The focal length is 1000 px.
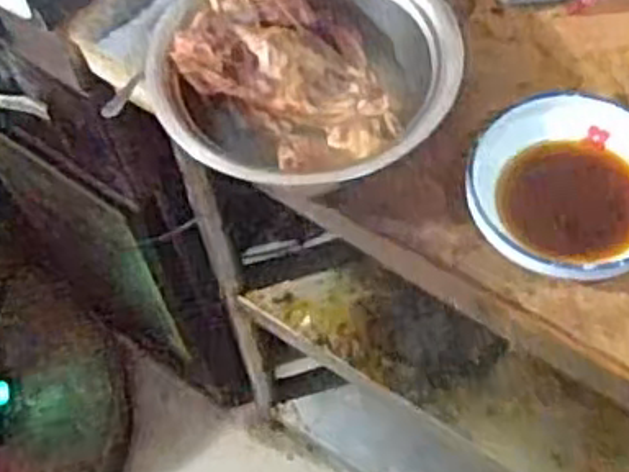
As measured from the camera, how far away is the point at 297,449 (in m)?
1.576

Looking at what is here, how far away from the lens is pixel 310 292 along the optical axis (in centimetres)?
120.1

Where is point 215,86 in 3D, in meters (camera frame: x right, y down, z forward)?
(-0.080, -0.120, 0.798)

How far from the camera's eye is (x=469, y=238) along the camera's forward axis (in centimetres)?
80.3

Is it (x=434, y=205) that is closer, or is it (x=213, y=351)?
(x=434, y=205)

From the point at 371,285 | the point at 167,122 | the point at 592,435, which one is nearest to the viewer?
the point at 167,122

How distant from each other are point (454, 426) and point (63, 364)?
0.720m

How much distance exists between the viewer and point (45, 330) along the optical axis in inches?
61.72

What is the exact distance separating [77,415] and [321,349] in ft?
1.872

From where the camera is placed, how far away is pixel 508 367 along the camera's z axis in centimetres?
111.6

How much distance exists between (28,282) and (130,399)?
9.64 inches

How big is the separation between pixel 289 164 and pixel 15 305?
922mm

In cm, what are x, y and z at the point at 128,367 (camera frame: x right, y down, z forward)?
(-29.7, 21.0, 159.8)

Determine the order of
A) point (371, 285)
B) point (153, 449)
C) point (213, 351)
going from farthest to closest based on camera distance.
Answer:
point (153, 449) > point (213, 351) > point (371, 285)

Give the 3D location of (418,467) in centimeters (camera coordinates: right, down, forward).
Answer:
(15.1, 33.7, 146.0)

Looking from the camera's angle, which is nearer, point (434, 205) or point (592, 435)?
point (434, 205)

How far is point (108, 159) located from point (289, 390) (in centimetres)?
56.1

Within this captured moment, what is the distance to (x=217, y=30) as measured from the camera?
77.3 centimetres

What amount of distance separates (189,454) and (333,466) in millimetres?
239

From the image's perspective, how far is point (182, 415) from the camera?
1.610m

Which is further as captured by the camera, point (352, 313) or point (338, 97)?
point (352, 313)

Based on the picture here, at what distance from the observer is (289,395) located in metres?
1.505

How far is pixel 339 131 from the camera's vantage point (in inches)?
31.87
